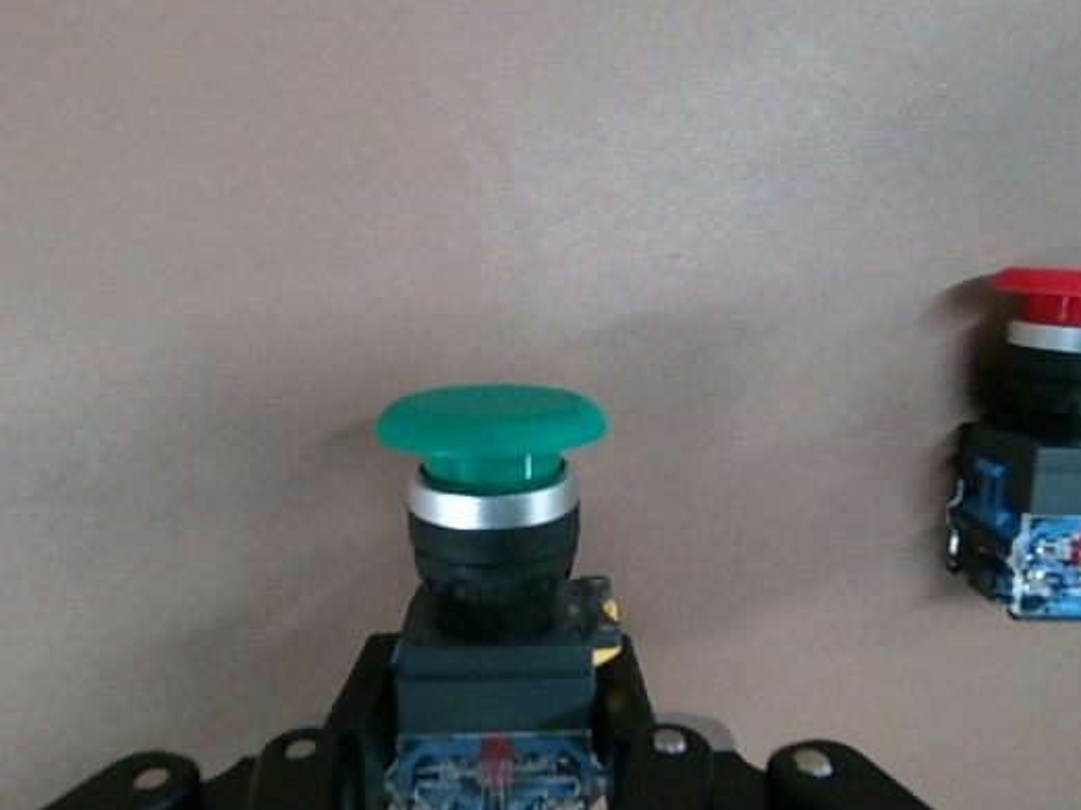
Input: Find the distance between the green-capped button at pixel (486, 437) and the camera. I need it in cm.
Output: The depth is 12.1 cm.
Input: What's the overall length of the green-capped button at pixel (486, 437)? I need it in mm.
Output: Probably 34 mm.
